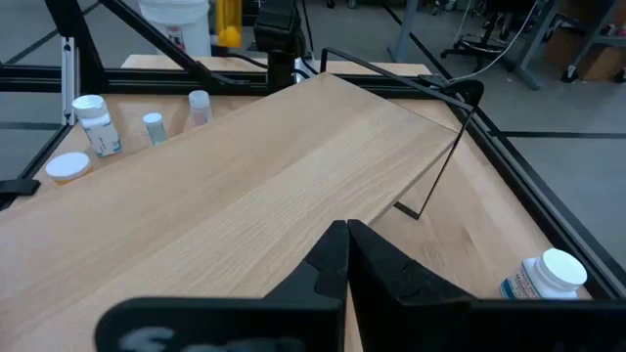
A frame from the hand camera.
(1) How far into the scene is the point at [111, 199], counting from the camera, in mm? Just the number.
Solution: 241
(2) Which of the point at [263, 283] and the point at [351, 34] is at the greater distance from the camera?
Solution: point at [351, 34]
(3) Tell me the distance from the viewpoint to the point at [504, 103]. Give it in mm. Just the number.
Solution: 2506
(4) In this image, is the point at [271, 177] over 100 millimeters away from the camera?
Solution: Yes
